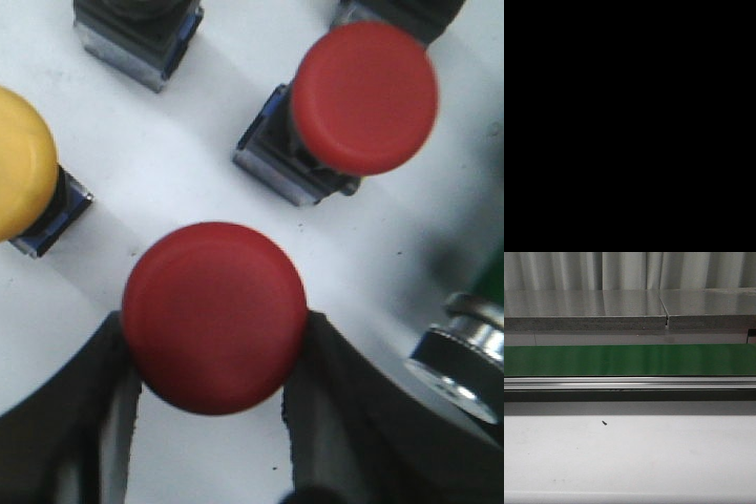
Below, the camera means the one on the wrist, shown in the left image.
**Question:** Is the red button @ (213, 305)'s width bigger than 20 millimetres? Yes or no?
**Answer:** yes

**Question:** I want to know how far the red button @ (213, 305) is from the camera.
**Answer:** 110 millimetres

